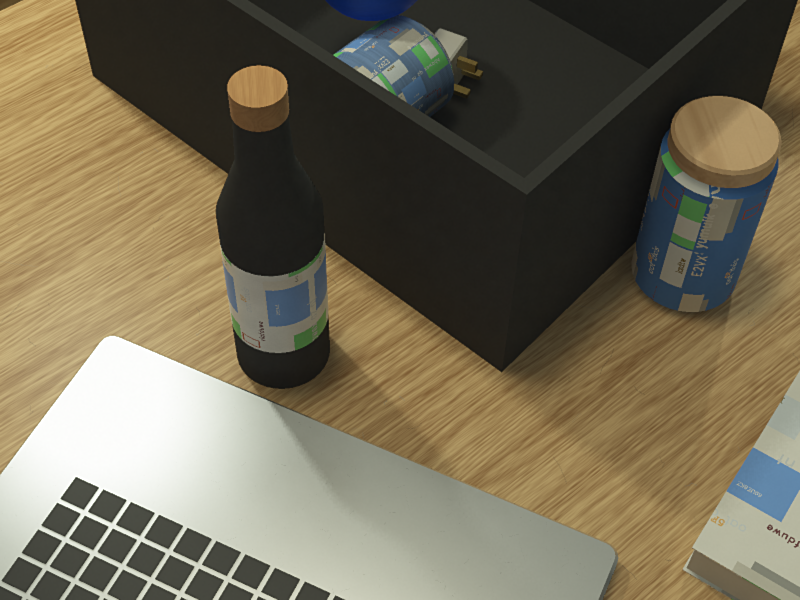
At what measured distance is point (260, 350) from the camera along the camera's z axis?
2.561ft

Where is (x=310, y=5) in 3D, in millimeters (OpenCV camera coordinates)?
(-71, -234, 1026)

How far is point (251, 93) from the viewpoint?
0.642 meters

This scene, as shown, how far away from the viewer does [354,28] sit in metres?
1.011

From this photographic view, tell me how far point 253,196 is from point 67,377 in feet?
0.698

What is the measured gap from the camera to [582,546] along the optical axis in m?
0.736

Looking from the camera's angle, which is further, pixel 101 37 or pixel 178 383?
pixel 101 37

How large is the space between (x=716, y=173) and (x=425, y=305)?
0.672 feet

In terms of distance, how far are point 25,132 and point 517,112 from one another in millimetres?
362

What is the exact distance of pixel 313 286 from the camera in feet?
2.445

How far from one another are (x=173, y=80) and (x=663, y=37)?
36.1cm

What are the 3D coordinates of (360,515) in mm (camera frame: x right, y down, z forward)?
(-23, 125, 746)

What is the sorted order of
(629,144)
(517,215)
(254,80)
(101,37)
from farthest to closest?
1. (101,37)
2. (629,144)
3. (517,215)
4. (254,80)

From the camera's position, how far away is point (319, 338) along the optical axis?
791mm

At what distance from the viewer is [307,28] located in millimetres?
1010

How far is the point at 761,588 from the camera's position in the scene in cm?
70.4

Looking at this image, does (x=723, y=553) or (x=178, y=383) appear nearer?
(x=723, y=553)
